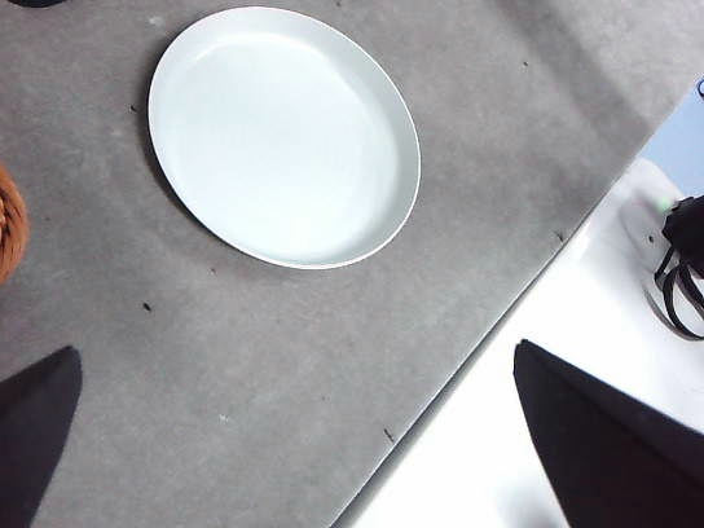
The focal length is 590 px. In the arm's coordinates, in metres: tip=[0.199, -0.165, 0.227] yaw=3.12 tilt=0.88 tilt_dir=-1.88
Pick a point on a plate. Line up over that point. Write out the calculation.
Plate: at (282, 130)
Going straight down, the gripper lands at: (167, 455)
Error right in the picture ≈ 0.054 m
Error up in the picture ≈ 0.202 m
Picture right, in the arm's axes = (cos(yaw), sin(yaw)) = (cos(3.12), sin(3.12)) = (-1.000, 0.022)
Picture up, in the arm's axes = (-sin(yaw), cos(yaw)) = (-0.022, -1.000)
Move = error right × picture right + error up × picture up = 0.054 × (-1.000, 0.022) + 0.202 × (-0.022, -1.000) = (-0.058, -0.201) m
Goal = tip + move = (0.199, -0.165) + (-0.058, -0.201) = (0.141, -0.366) m
Distance to move = √((-0.058)² + (-0.201)²) = 0.209 m
Lined up already (within 0.02 m)? 0.209 ≥ 0.02, so no
